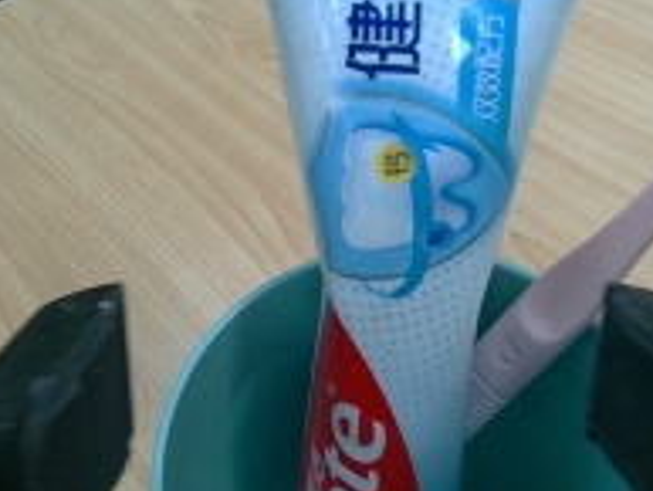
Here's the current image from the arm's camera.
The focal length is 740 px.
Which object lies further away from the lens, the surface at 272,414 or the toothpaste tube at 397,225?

The surface at 272,414, by depth.

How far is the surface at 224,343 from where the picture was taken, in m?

The depth is 0.142 m.

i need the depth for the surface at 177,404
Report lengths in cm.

13.0 cm from the camera.

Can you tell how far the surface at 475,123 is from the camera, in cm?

I'd estimate 10.2 cm.

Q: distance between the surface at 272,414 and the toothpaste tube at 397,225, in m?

They're about 0.075 m apart.

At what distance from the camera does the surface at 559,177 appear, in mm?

I'd estimate 298 mm.

